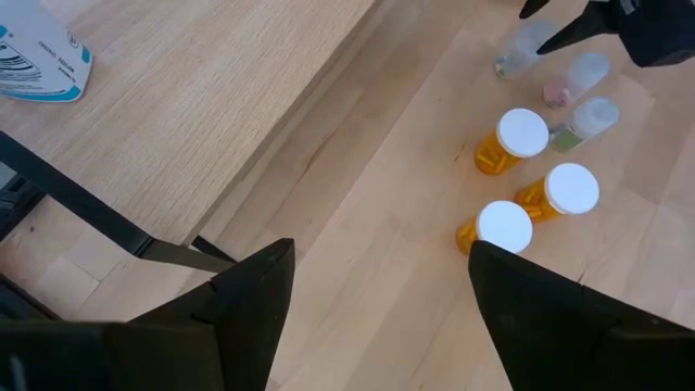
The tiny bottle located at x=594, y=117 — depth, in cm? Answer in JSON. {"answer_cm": 32.0}
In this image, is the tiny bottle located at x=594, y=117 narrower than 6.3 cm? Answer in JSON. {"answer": true}
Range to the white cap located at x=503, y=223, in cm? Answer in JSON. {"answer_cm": 27.7}
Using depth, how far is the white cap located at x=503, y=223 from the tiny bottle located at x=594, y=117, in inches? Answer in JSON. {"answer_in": 5.8}
